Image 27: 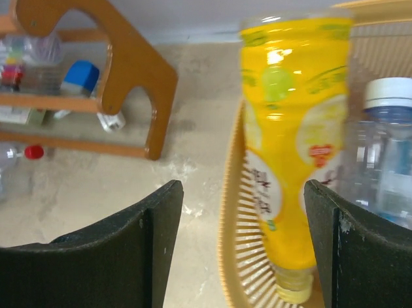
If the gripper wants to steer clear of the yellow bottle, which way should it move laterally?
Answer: Left
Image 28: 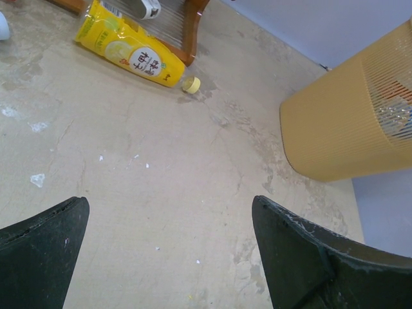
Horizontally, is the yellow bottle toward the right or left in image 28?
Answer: Left
